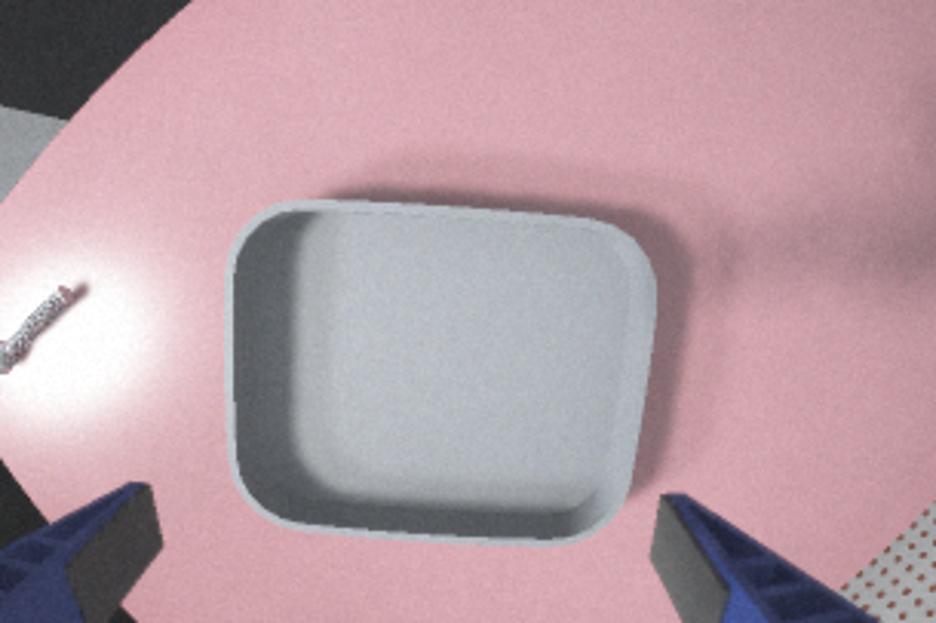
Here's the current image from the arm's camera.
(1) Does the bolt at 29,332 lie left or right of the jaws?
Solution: left
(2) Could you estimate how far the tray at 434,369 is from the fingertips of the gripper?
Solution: 172 millimetres
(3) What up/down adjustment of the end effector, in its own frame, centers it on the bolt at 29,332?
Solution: 4 millimetres up
